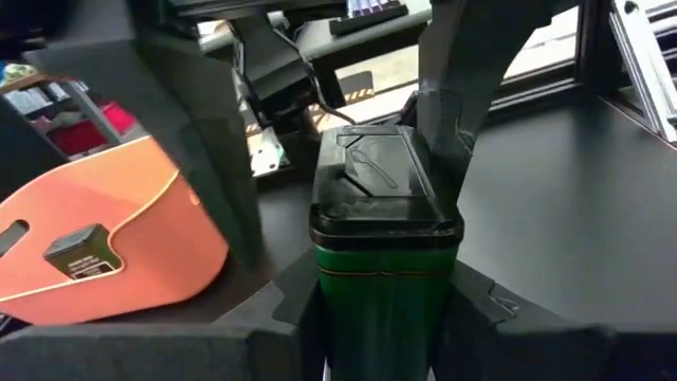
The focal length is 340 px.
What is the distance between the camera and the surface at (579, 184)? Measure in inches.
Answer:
About 11.8 in.
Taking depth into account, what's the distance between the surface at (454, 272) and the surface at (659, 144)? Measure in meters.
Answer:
About 0.347 m.
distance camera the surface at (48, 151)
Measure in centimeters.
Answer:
About 213.3 cm.
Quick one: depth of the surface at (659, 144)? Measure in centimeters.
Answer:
About 30.3 cm.
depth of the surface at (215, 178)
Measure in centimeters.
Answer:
About 10.0 cm.
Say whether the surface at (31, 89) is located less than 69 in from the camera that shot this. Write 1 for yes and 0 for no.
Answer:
0
